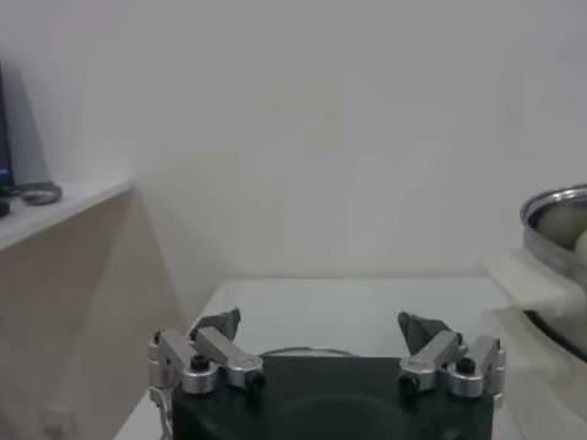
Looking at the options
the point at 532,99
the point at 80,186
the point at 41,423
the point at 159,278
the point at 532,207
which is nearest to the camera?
the point at 532,207

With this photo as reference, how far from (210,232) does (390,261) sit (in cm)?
33.9

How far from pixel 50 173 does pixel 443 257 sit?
2.473 feet

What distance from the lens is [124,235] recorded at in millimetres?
801

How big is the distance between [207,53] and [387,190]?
380 mm

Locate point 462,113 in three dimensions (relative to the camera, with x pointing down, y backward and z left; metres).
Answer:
(-0.171, -0.636, -0.271)

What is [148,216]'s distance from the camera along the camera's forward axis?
0.779 meters

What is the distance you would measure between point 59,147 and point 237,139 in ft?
1.142

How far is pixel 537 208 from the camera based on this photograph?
38.7 cm

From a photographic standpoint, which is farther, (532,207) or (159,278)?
(159,278)

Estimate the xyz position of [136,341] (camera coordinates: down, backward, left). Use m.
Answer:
(0.260, -0.872, 0.336)

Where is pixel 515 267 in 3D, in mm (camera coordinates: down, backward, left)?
(38, -311, -175)

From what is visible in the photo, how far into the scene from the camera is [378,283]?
701 millimetres

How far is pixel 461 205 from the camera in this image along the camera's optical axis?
67.7 centimetres

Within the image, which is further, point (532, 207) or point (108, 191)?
point (108, 191)

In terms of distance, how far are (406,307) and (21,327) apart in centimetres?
84.5

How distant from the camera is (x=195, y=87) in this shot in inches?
27.28

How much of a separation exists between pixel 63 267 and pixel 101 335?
0.167 metres

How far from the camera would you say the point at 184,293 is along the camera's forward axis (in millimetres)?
817

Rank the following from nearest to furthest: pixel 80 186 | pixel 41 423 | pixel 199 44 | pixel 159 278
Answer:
1. pixel 199 44
2. pixel 80 186
3. pixel 159 278
4. pixel 41 423

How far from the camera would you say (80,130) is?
2.463 ft

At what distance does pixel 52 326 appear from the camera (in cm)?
89.9

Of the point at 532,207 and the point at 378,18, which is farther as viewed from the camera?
the point at 378,18
